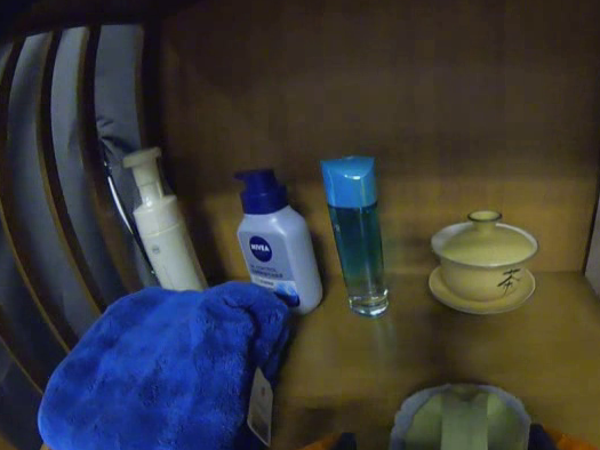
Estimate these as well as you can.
<question>What's the camera depth reading for the light blue cap near column 351, row 184? A rough figure will do.</question>
<answer>26 centimetres.</answer>
<question>Are the camera and the dark blue cap near column 263, row 193 separated by more than 10 centimetres?</question>
<answer>Yes.</answer>
<question>At what distance from the camera does pixel column 537, row 72 appear? A rough figure will do.</question>
<answer>25 centimetres.</answer>
<question>Farther one, pixel column 439, row 318 or pixel column 487, row 360?</question>
<answer>Pixel column 439, row 318.</answer>
<question>i need the depth for pixel column 390, row 72
A rough figure will do.</question>
<answer>30 centimetres.</answer>
<question>Which lies at a shorter distance from the camera: pixel column 450, row 344 or pixel column 441, row 290?</question>
<answer>Pixel column 450, row 344.</answer>
<question>Estimate the distance from the camera to pixel column 156, row 153. A rough figure will do.</question>
<answer>32 centimetres.</answer>
